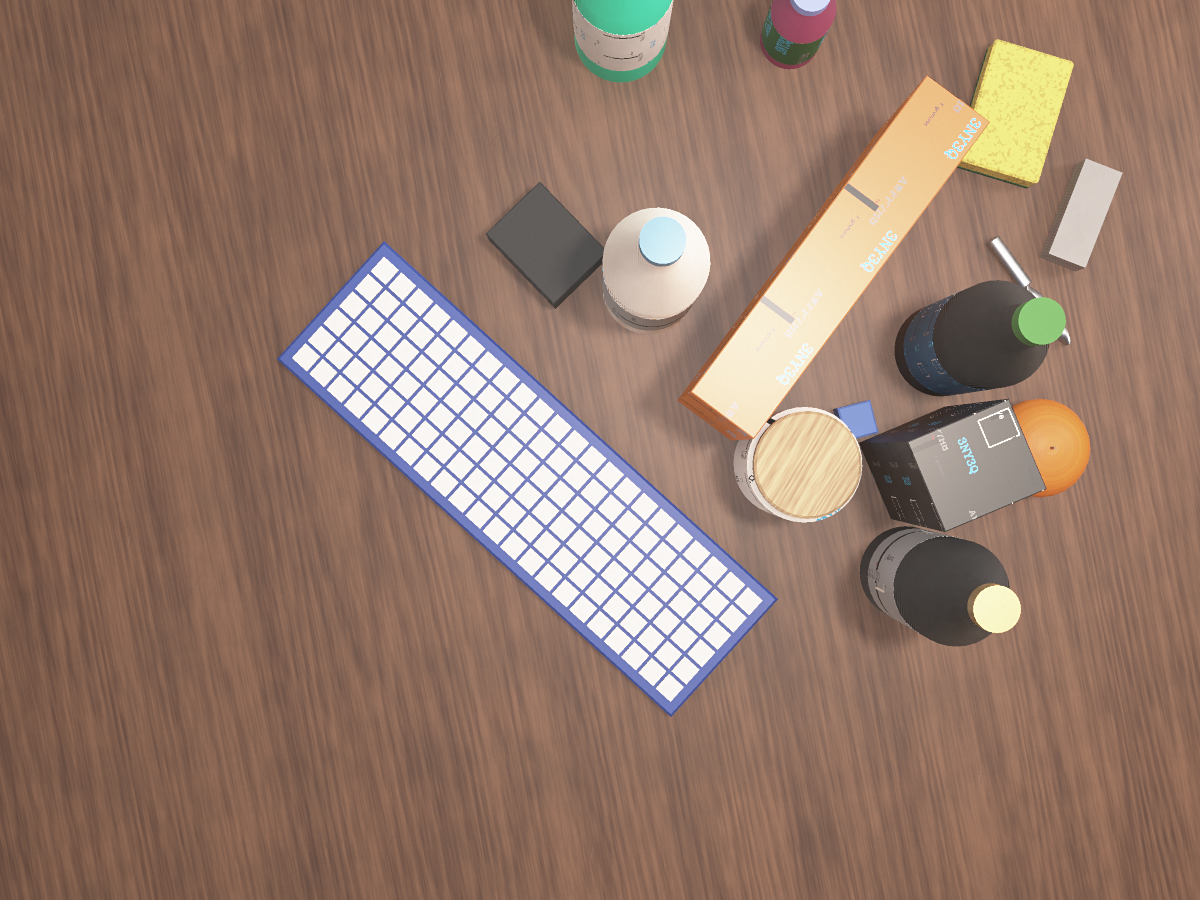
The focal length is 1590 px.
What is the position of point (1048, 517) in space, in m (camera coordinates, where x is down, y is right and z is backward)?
(0.056, 0.369, -1.309)

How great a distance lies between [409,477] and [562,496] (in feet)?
0.412

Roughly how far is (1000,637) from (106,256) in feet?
2.622

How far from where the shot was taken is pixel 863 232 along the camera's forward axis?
3.652 ft

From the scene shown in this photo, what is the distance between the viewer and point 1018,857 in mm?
1309

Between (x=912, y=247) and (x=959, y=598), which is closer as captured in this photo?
(x=959, y=598)

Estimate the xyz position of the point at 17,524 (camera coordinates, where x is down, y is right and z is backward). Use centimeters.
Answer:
(6.1, -47.9, -130.9)

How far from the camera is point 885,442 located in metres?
1.186

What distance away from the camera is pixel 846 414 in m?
1.281

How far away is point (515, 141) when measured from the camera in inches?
51.53

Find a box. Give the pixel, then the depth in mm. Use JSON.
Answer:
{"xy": [833, 261], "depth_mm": 1113}

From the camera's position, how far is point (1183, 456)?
1309 mm

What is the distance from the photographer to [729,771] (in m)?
1.309

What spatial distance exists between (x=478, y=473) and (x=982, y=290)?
16.87 inches

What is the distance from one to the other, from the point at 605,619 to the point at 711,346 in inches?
9.44

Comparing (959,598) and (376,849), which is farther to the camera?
(376,849)

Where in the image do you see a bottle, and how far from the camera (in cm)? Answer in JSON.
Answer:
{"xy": [938, 585], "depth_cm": 108.6}

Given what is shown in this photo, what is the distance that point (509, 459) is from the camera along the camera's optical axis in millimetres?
1292
